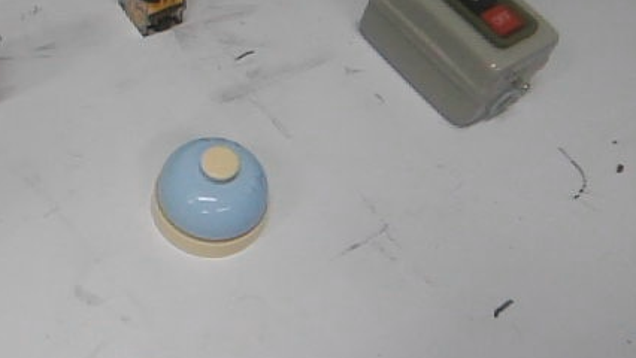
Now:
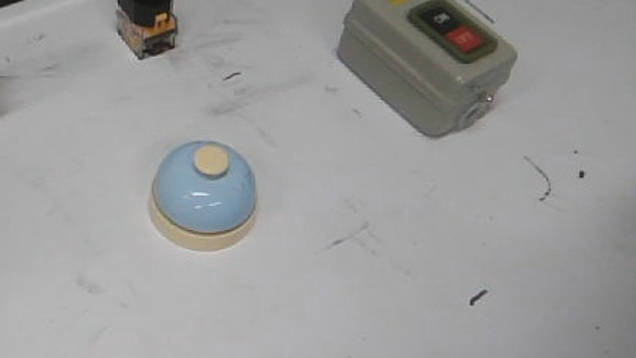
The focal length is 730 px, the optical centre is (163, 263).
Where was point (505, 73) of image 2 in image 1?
[544, 58]
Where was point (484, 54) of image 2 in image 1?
[522, 38]
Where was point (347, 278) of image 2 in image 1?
[363, 287]
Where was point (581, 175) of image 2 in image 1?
[619, 169]
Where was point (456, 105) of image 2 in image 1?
[488, 93]
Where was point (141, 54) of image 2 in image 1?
[145, 30]
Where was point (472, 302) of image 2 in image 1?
[496, 313]
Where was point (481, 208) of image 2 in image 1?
[510, 207]
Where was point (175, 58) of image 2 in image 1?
[182, 35]
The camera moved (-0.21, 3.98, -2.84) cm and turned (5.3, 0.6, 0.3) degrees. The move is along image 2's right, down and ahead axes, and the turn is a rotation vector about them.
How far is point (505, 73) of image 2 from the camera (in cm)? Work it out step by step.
Match in image 1: (544, 58)
Lens distortion: small
Corrected for the turn = (544, 58) rotated by (-5.3, -0.6, -0.3) degrees = (525, 128)
Parallax in y = 128 - 73 = 55 px
Pixels from centre = 128 - 263 = -135 px
Depth = (focal length · move down - pixels from centre · move ahead) / parallax = (730 · 3.98 - (-135) · (-2.84)) / 55 = (2905.4 - 383.4) / 55 = 2522 / 55 = 45.9 cm
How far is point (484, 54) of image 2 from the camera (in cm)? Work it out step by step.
Match in image 1: (522, 38)
Lens distortion: small
Corrected for the turn = (522, 38) rotated by (-5.3, -0.6, -0.3) degrees = (503, 109)
Parallax in y = 109 - 54 = 55 px
Pixels from centre = 109 - 263 = -154 px
Depth = (focal length · move down - pixels from centre · move ahead) / parallax = (730 · 3.98 - (-154) · (-2.84)) / 55 = (2905.4 - 437.36) / 55 = 2468.04 / 55 = 44.9 cm
